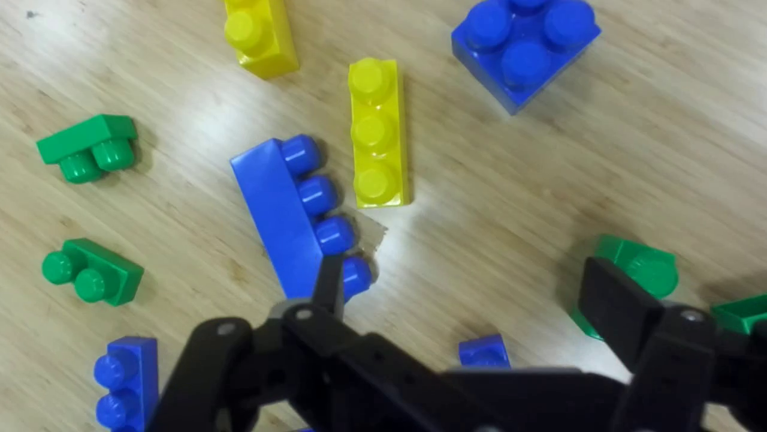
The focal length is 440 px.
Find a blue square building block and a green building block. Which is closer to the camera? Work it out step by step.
Blue square building block: pixel (520, 38), depth ≈ 25.9 cm
Green building block: pixel (105, 275), depth ≈ 33.8 cm
Comparison: 25.9 < 33.8
Answer: blue square building block
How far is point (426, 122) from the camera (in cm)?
31.4
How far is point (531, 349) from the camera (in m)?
0.31
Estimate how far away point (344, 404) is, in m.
0.10
